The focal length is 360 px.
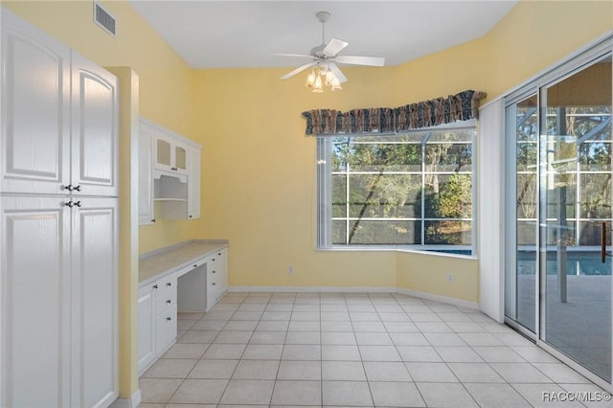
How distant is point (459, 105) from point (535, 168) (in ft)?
4.24

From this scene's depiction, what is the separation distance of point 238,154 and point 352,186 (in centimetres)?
174

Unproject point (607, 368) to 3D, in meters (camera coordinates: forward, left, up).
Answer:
(2.50, -2.12, -1.16)

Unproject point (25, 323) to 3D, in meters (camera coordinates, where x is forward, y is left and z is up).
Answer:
(1.51, 1.19, -0.51)

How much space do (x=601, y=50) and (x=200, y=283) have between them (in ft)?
14.0

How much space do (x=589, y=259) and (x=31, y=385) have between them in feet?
11.6

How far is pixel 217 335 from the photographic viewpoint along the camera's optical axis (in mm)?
3508

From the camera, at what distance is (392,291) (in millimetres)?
5113

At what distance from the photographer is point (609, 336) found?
8.17 feet

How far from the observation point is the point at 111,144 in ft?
6.97

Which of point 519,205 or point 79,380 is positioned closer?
point 79,380

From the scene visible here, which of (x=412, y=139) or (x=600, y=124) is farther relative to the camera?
(x=412, y=139)

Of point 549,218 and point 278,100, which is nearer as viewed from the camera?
point 549,218

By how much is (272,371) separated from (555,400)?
196cm

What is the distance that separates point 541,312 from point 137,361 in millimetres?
3365

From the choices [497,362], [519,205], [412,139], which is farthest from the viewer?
[412,139]

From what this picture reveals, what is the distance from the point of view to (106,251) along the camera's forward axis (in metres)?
2.08

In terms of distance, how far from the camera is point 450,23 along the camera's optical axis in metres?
3.87

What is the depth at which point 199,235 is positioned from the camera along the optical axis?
17.2 ft

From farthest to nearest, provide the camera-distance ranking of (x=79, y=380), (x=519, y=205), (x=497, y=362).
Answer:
(x=519, y=205), (x=497, y=362), (x=79, y=380)

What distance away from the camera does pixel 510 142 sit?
377 cm

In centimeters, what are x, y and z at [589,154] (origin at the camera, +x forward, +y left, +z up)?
(268, -213, 37)

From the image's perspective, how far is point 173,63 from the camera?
15.0 ft
